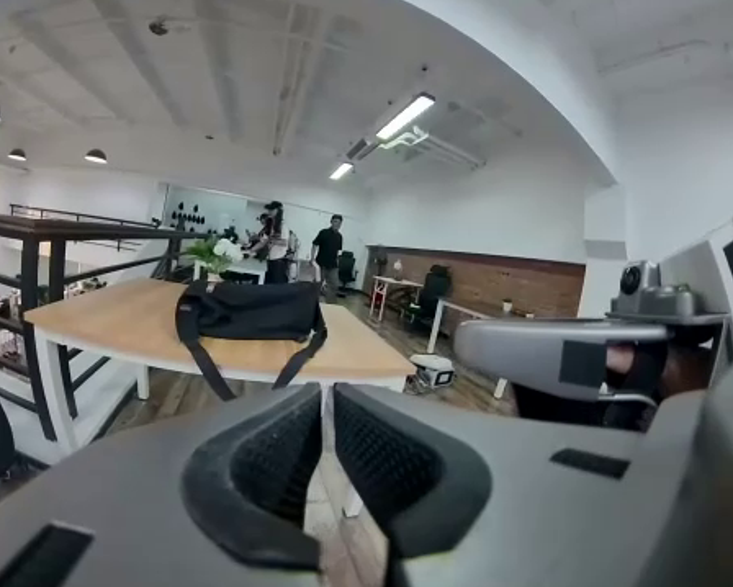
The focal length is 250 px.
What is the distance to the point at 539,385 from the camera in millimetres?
96

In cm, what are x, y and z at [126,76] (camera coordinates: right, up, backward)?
(-389.3, 360.7, -195.0)

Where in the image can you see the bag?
[247,308]

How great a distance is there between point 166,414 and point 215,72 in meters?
4.33

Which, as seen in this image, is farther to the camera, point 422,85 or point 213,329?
point 422,85

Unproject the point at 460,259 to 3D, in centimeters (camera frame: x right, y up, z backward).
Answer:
(146.7, 51.1, -376.0)

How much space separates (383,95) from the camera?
2.88 meters

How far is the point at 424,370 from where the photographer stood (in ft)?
7.23

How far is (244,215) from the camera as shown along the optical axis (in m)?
5.27

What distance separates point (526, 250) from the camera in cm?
279.5

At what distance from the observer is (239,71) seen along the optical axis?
2.47 meters

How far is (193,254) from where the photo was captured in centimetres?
83.3

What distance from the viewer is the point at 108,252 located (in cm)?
368.4

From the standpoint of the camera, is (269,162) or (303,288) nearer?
(303,288)

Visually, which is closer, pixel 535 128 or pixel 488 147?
pixel 535 128

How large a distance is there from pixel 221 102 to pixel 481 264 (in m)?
5.08

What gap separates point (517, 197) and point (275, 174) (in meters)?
5.09

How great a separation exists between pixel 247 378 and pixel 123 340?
34.2 cm
